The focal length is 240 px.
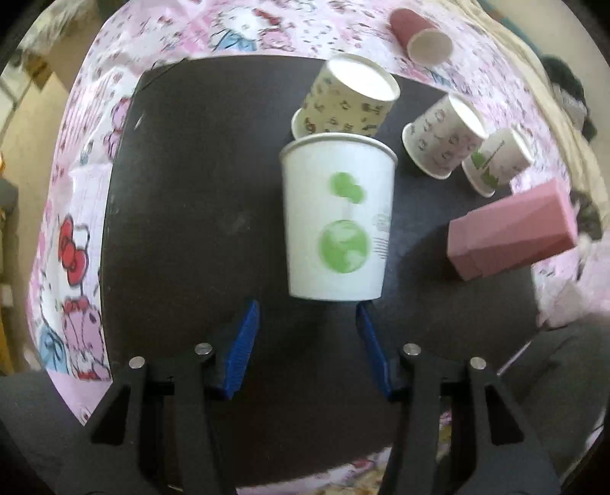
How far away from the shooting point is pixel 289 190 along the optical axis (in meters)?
0.11

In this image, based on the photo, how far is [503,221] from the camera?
5.25 inches

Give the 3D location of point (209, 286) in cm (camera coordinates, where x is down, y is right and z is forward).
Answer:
(2.8, -6.4, 14.4)

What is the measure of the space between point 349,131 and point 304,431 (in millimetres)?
220

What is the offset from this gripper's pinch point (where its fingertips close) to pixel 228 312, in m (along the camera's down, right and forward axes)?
(0.010, -0.051, 0.013)

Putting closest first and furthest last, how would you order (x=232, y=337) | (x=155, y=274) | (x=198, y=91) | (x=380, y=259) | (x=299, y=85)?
(x=232, y=337) → (x=380, y=259) → (x=155, y=274) → (x=198, y=91) → (x=299, y=85)

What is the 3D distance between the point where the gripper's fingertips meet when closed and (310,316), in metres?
0.03

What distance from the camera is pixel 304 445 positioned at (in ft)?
0.43

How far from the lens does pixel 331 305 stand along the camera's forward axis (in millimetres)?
160

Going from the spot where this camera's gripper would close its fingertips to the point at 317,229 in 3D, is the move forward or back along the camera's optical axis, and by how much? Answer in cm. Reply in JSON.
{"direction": "back", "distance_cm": 2.9}

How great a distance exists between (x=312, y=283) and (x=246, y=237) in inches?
2.81

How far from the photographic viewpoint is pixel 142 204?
0.14 meters

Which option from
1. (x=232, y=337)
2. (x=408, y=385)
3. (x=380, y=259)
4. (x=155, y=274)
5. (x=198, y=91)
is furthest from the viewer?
(x=198, y=91)

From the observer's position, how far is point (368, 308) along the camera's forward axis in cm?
10.5

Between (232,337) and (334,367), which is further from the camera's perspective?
(334,367)

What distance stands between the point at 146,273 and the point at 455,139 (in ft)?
0.87

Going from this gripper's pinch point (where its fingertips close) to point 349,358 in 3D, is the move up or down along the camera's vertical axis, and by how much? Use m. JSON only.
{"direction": "down", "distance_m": 0.049}

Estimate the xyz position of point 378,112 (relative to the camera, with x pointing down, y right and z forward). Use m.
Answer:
(-0.086, 0.047, 0.131)

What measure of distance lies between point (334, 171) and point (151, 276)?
0.14 m

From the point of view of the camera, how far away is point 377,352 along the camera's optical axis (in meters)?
0.08

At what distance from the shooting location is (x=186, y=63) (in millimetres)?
175

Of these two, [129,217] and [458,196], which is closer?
[129,217]

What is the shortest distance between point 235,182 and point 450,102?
0.625 ft

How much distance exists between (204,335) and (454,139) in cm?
24.8

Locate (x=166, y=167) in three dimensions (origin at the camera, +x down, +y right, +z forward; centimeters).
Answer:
(-5.9, -10.9, 15.2)

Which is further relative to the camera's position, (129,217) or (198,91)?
(198,91)

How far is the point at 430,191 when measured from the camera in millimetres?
205
